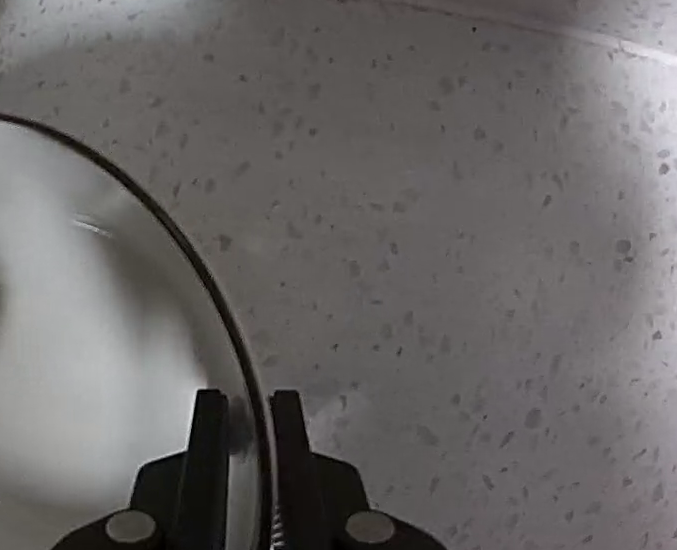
From where the picture was taken, the speckled counter at (440, 212) is about 0.134 m away.
The depth at the point at (289, 52) is 0.137 m.
Taking depth into account, the speckled counter at (440, 212) and the point at (444, 488) are 0.063 m apart.
The range from the camera to the point at (444, 488) is 0.134 m.
From the point at (525, 309) to the point at (454, 140) it is 0.041 m.
Measured from the camera, the point at (190, 26) is 0.139 m away.
Measured point to point, the point at (190, 26) and the point at (289, 52) are 0.027 m apart.
